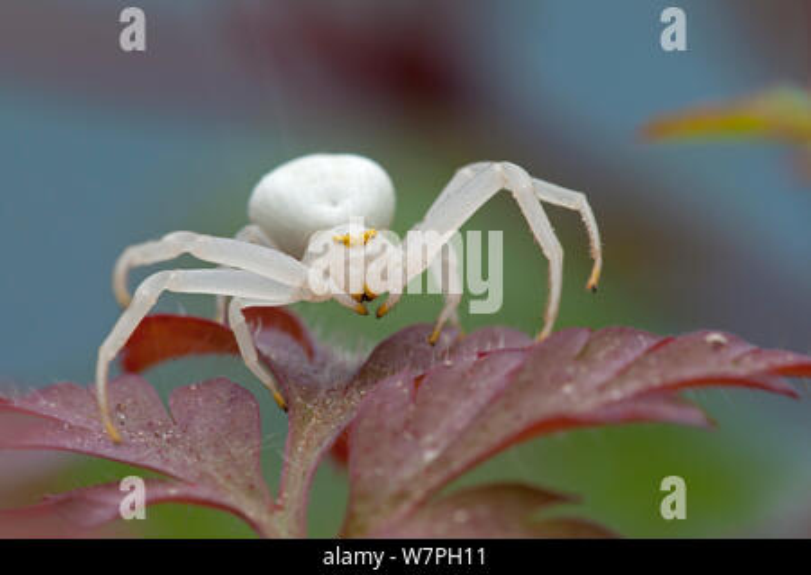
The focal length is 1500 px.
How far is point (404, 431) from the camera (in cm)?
3.9
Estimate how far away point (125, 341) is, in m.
0.05
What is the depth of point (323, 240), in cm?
5.7
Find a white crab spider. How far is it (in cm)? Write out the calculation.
Location: (312, 217)
Edges: (118, 296), (583, 195)
Span in pixels = sqrt((583 - 118)^2 + (296 - 195)^2) = 476 px
Real span: about 1.8 cm
Distance from the camera = focal length * real span / span in pixels = 1500 * 1.8 / 476 = 5.7 cm
